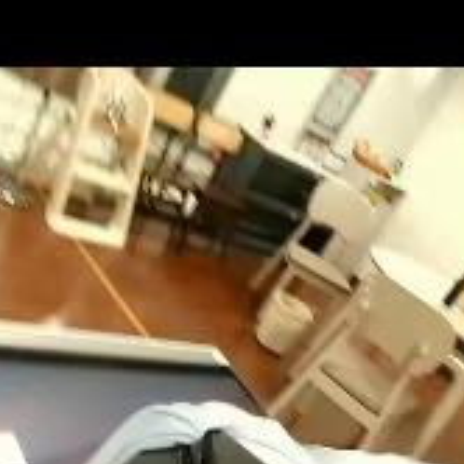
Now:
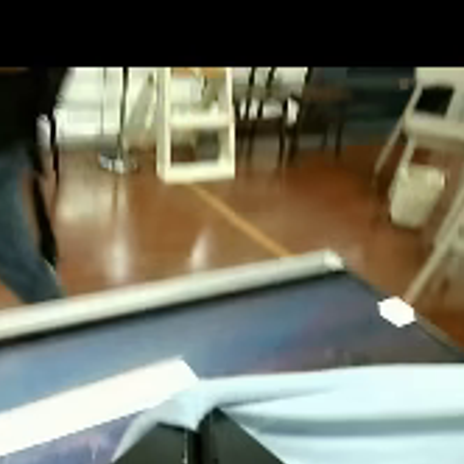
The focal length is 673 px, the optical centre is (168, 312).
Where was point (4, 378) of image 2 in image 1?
out of view
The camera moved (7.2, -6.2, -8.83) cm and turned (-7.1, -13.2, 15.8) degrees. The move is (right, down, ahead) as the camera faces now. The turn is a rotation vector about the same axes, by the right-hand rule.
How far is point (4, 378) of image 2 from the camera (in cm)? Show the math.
Match in image 1: out of view, so can't triangulate
Estimated depth ≈ 112.6 cm
